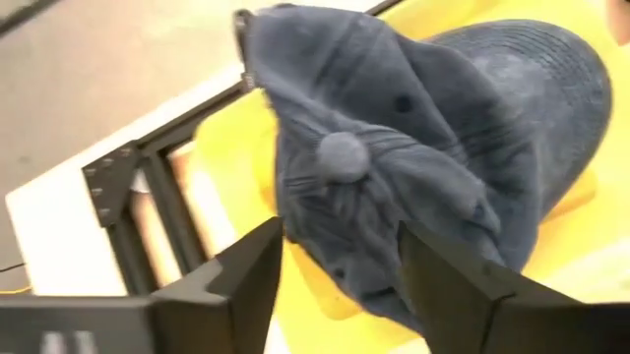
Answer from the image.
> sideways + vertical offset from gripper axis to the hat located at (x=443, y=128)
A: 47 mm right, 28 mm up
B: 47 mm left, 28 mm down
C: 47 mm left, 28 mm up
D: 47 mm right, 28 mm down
A
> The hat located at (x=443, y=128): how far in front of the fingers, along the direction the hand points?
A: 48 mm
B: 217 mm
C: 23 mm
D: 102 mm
A
